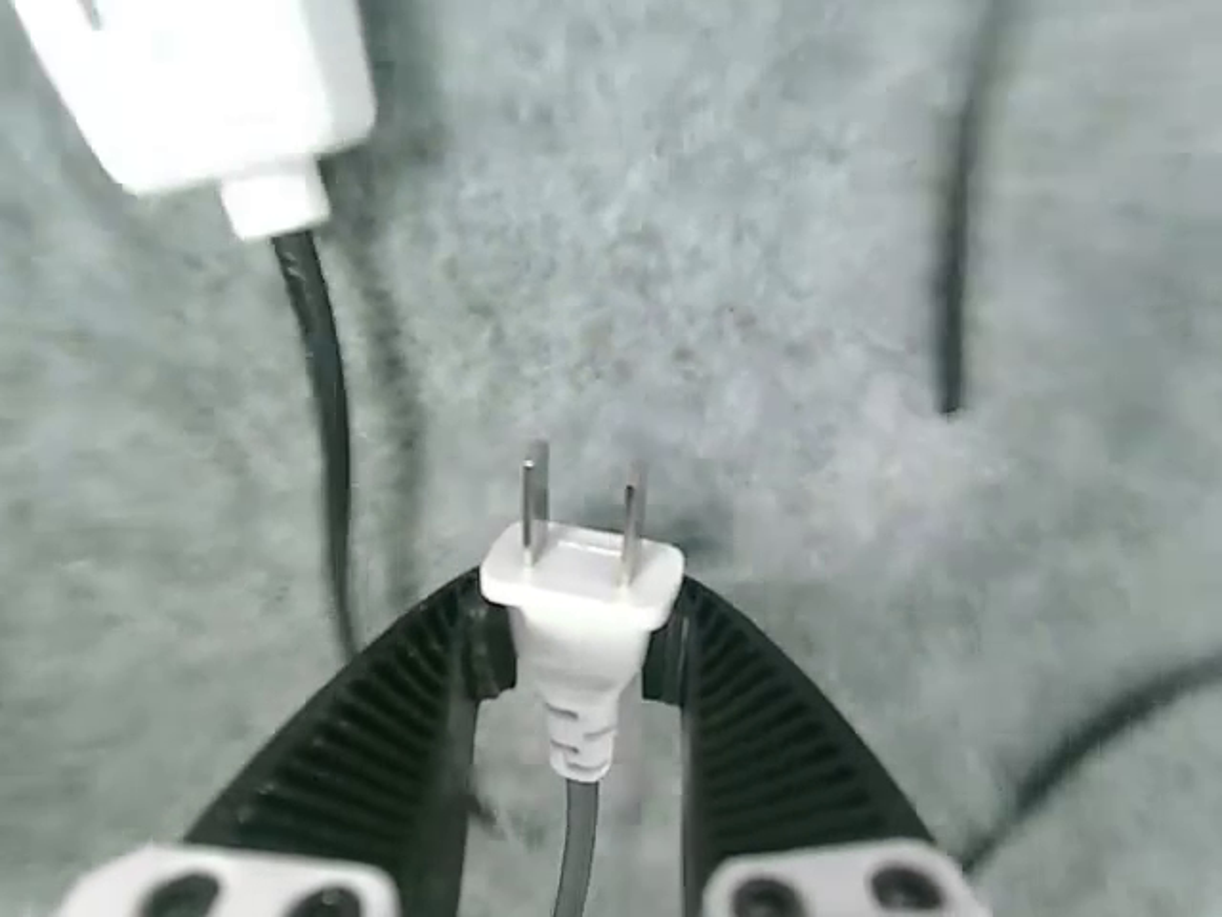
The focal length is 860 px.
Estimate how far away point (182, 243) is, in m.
0.118
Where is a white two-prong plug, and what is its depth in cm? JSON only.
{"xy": [587, 593], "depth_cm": 11.4}
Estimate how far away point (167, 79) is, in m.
0.091
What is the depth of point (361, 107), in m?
0.099
